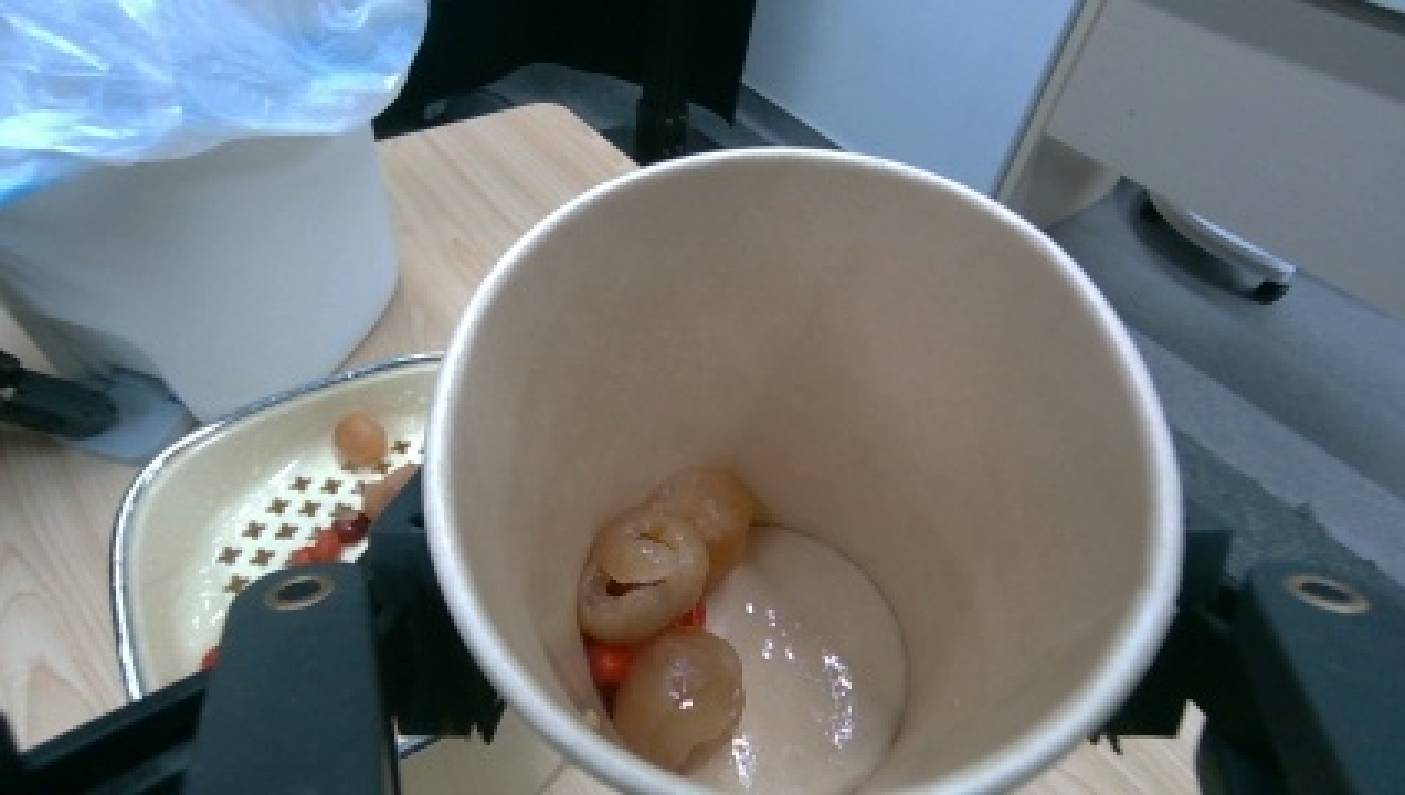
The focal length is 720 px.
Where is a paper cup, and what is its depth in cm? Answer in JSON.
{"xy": [786, 316], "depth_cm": 11.4}
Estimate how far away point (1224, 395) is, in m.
1.398
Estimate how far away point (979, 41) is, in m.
1.379
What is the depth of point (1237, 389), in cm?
141.6
